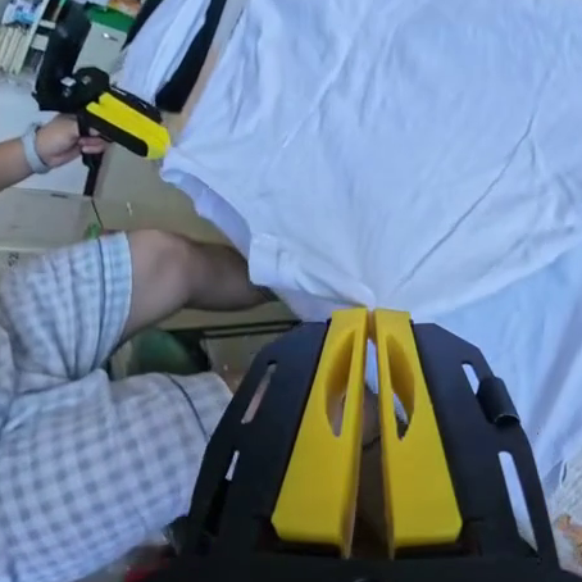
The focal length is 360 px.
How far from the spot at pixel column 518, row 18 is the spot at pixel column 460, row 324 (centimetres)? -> 27.2
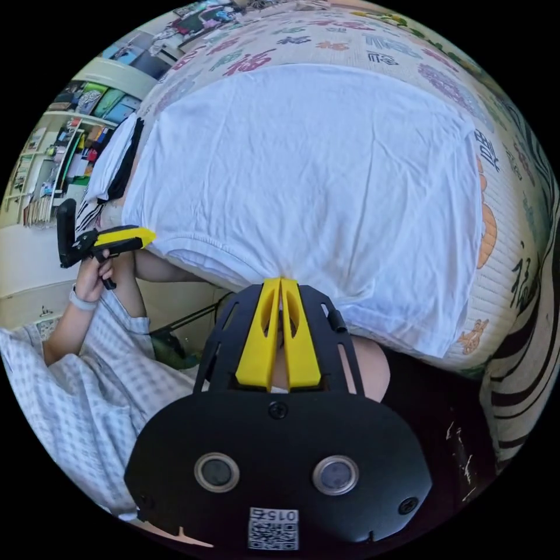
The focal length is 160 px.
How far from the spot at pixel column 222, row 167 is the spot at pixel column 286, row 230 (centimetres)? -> 14.2
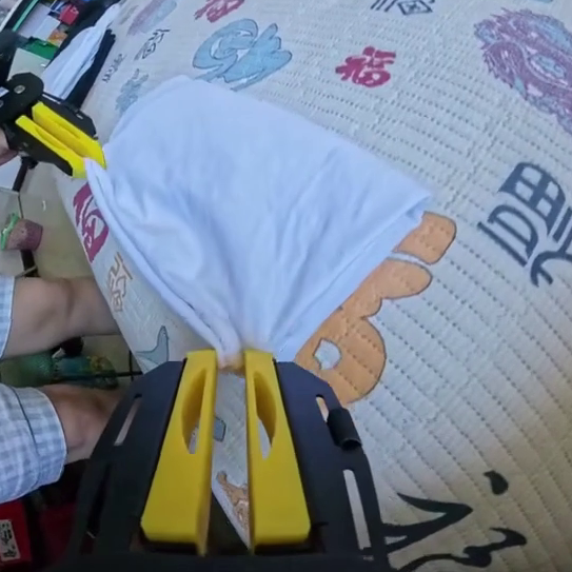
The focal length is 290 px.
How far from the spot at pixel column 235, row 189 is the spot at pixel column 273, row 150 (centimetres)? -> 3.4
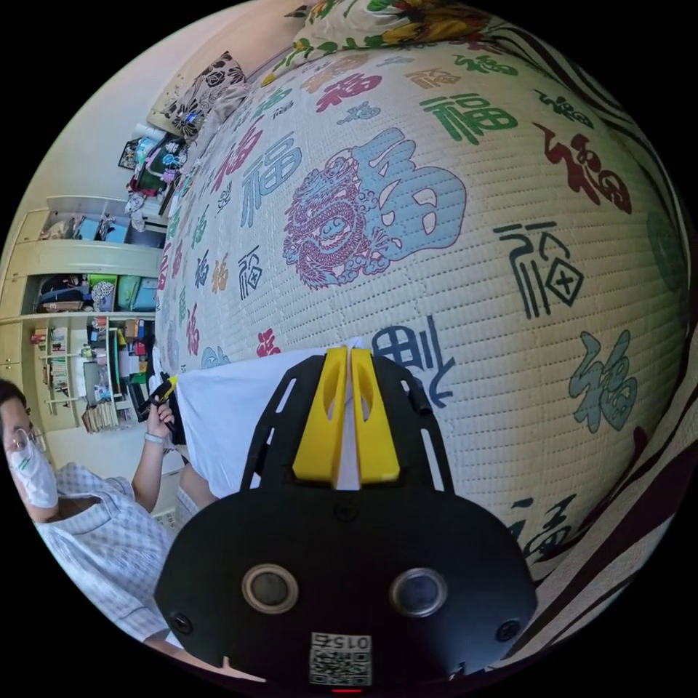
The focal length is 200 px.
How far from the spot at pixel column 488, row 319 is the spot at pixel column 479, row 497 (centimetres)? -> 14.5
